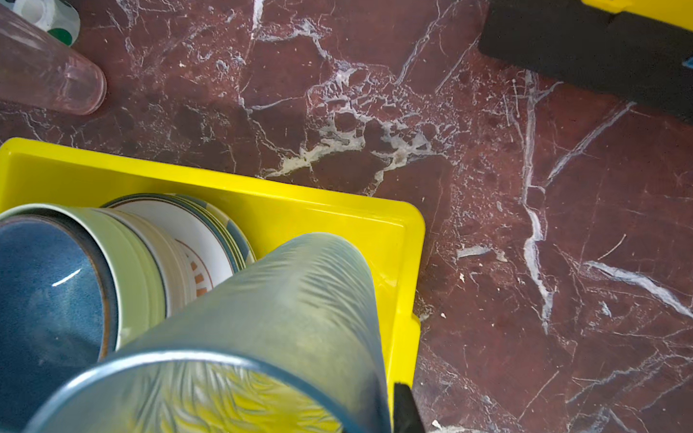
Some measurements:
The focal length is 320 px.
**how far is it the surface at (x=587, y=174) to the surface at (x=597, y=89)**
3.0 inches.

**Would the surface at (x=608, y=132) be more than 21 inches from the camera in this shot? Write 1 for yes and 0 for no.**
0

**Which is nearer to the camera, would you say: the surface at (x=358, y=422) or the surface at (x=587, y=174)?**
The surface at (x=358, y=422).

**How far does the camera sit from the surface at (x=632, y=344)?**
11.1 inches.

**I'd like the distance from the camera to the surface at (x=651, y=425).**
10.9 inches.

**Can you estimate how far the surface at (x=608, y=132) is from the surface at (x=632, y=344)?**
7.5 inches.

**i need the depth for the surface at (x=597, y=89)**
11.2 inches.

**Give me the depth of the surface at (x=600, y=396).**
11.3 inches.

